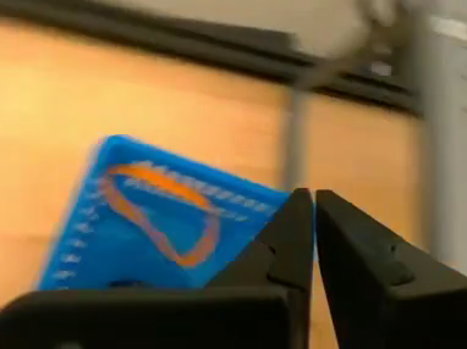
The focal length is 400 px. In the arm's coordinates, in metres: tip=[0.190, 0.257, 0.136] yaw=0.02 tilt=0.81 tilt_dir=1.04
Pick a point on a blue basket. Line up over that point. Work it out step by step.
Blue basket: at (166, 219)
Going straight down, the gripper lands at: (178, 232)
Error right in the image ≈ -0.007 m
Error up in the image ≈ 0.007 m
Image right, in the arm's axes = (cos(yaw), sin(yaw)) = (cos(0.02), sin(0.02)) = (1.000, 0.020)
Image up, in the arm's axes = (-sin(yaw), cos(yaw)) = (-0.020, 1.000)
Move = error right × image right + error up × image up = -0.007 × (1.000, 0.020) + 0.007 × (-0.020, 1.000) = (-0.007, 0.007) m
Goal = tip + move = (0.190, 0.257) + (-0.007, 0.007) = (0.183, 0.264) m
Distance to move = √((-0.007)² + 0.007²) = 0.010 m
Lined up to begin with (within 0.02 m)? 0.010 < 0.02, so yes
